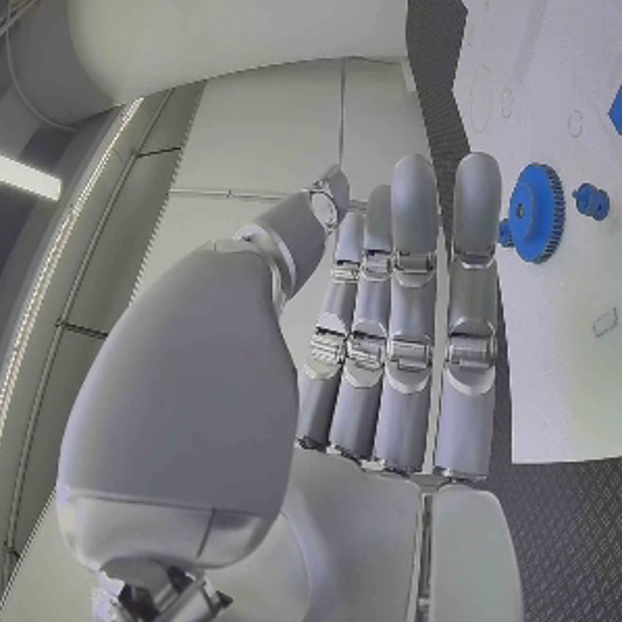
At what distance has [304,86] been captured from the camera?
1.202 metres

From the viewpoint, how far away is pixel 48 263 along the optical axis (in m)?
1.050

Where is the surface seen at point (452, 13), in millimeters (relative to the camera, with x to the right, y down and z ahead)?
(213, -327, 289)

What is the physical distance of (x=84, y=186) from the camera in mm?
1168

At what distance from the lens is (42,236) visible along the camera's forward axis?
1085 mm

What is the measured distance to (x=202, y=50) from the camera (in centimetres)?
98.8

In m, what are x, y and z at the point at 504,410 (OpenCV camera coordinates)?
(0.191, 0.080, 0.241)

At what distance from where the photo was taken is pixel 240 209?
105.4cm

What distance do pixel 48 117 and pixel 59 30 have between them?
2.065 ft

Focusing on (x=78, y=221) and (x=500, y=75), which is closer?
(x=500, y=75)

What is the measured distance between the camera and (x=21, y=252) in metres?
1.089

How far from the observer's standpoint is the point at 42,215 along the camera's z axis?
1131 millimetres

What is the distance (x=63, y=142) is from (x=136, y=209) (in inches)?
33.95

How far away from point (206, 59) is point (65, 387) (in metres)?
1.499

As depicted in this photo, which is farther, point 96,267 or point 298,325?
point 96,267

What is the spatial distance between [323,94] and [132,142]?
1228 mm

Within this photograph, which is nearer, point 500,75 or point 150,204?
point 500,75

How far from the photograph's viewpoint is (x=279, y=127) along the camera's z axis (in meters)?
1.144

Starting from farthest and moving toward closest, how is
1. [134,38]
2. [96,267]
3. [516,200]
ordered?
[96,267] > [134,38] > [516,200]

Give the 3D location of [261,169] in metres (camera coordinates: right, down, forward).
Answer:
(-0.200, -0.469, 1.096)

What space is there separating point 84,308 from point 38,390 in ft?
1.565

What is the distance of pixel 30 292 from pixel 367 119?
175.6cm

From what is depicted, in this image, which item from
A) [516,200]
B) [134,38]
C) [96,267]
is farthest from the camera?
[96,267]
